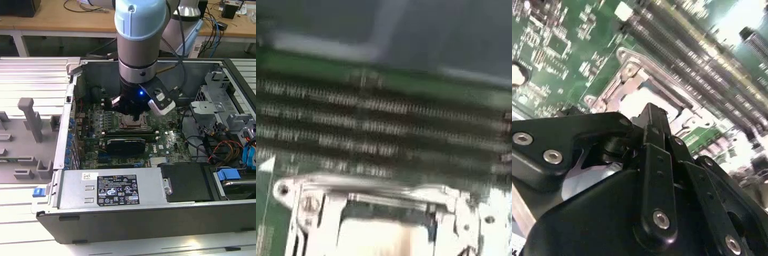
Question: how far away is the spot at pixel (388,68) from the camera in this shot
A rough figure will do. Spell it out.
Answer: twenty-one centimetres

Question: Compute the depth of the spot at pixel (428,200) in camera coordinates. A rough figure will do. Spell it out.
Answer: twenty centimetres

Question: Camera-to-spot at pixel (388,102) range? A rough figure will do. Spell it out.
Answer: twenty-one centimetres

Question: I want to know how far the spot at pixel (436,61) is from the camera. A rough figure will do. Spell it out.
Answer: twenty centimetres

Question: What distance separates the spot at pixel (428,200) from the spot at pixel (388,68)? A rough figure will do. Spell it out.
Answer: seven centimetres

Question: What depth does the camera see the spot at pixel (359,93) at? A rough figure will do. Spell it out.
Answer: twenty-one centimetres

Question: How far does the spot at pixel (400,186) lie from the point of view of this shot? A rough figure will do. Spell it out.
Answer: twenty centimetres

